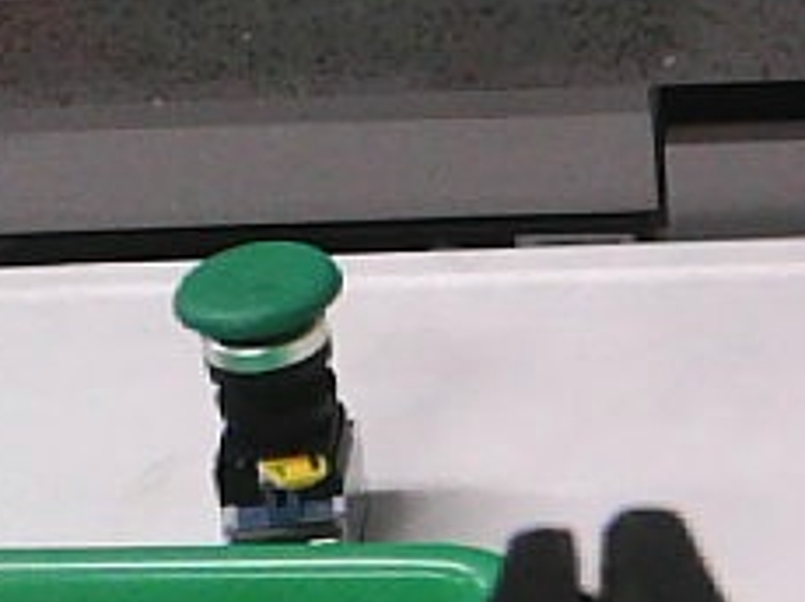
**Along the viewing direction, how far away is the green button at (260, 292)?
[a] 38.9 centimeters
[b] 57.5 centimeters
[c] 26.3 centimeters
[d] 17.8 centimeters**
a

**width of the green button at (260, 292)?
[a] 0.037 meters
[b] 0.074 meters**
a

